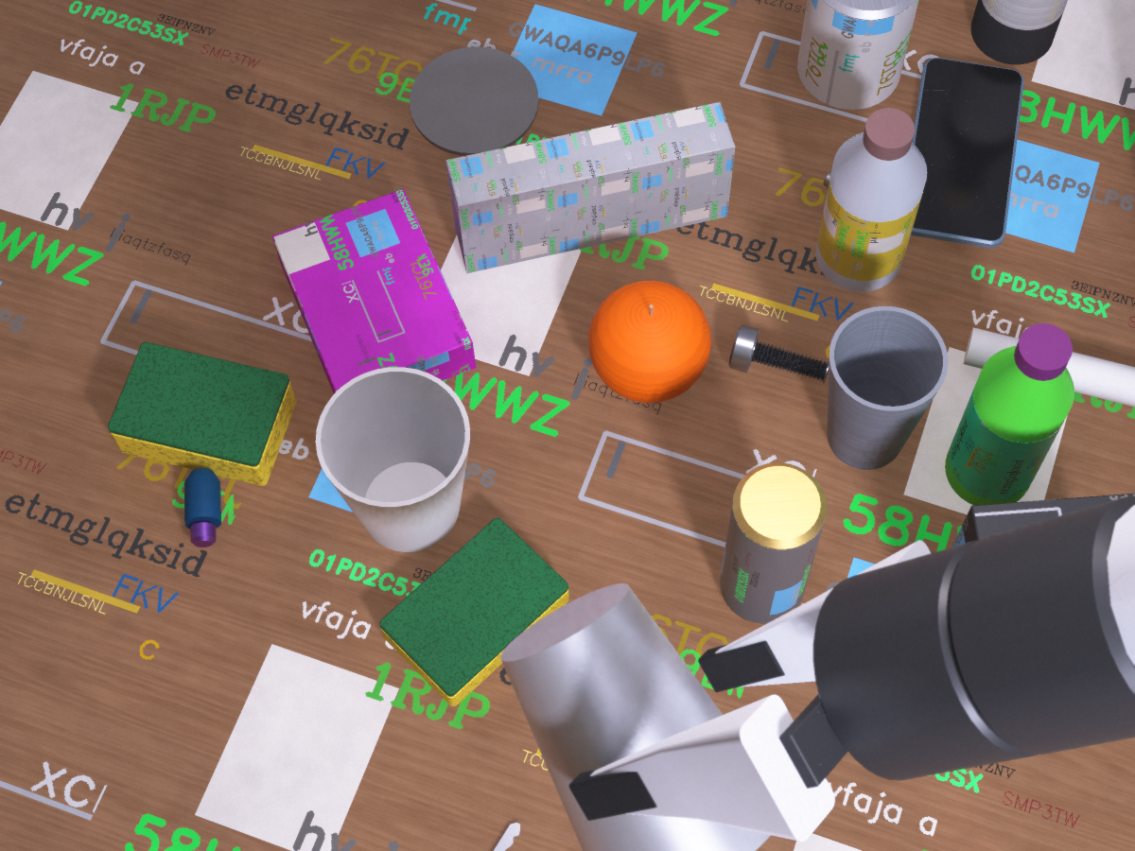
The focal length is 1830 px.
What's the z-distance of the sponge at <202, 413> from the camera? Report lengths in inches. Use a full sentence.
The sponge at <202, 413> sits 45.9 in from the camera.

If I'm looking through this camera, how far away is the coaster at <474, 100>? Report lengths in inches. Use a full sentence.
The z-distance from the camera to the coaster at <474, 100> is 51.5 in.

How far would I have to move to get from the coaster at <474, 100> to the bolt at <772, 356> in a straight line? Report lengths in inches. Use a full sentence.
A string stretched from the coaster at <474, 100> to the bolt at <772, 356> would measure 11.6 in.

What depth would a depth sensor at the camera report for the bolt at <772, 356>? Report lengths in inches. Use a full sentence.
The z-distance from the camera to the bolt at <772, 356> is 47.1 in.

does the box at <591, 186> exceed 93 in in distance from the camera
Nope.

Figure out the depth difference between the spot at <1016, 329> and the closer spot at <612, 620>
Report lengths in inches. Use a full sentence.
From the viewpoint, the spot at <1016, 329> is farther than the spot at <612, 620> by approximately 19.9 in.

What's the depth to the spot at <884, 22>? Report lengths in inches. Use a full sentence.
The estimated depth of the spot at <884, 22> from the camera is 47.6 in.

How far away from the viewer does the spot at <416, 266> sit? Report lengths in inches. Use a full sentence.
The distance between the lens and the spot at <416, 266> is 47.6 in.

